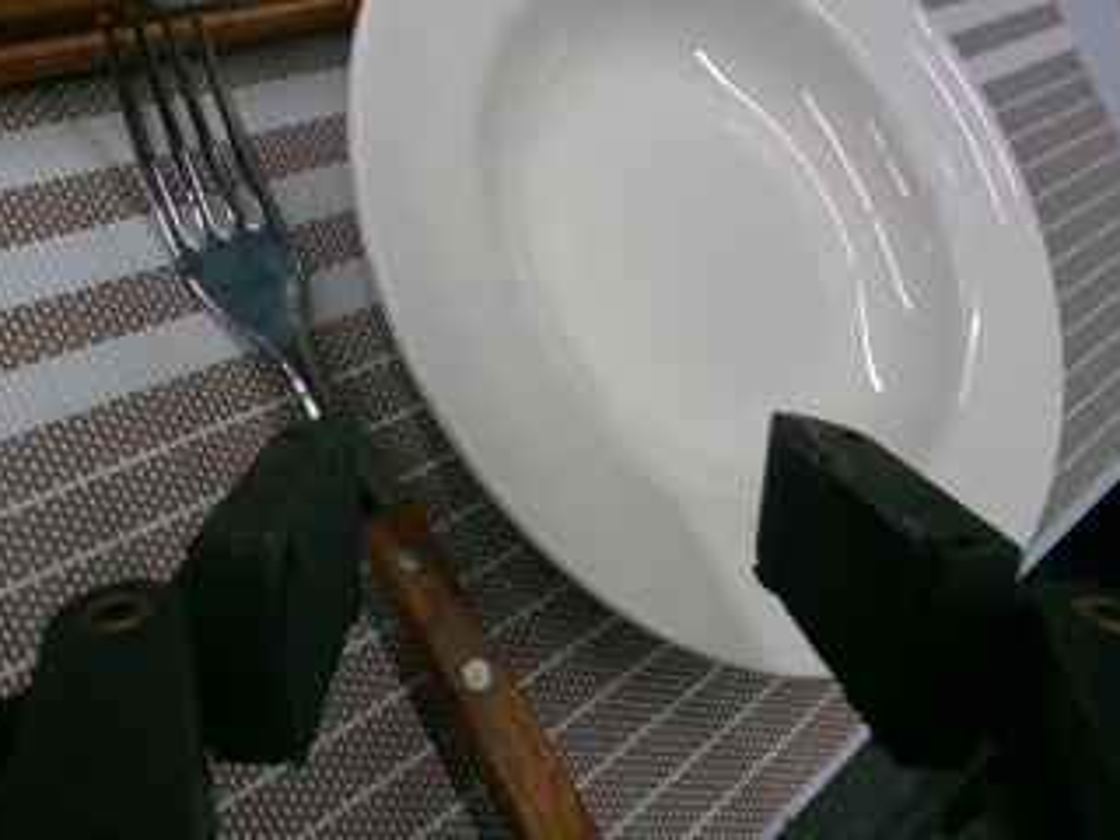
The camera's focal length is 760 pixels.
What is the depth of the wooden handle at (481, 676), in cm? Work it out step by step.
Physical size ≈ 1.4 cm
Edges: (442, 698), (506, 663)
Size in pixels = √((506 - 442)² + (698 - 663)²) = 73 px
Distance from the camera = focal length × physical size / size in pixels = 760 × 1.4 / 73 = 14.6 cm
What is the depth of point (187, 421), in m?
0.15
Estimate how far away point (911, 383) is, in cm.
21.2
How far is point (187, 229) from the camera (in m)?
0.15
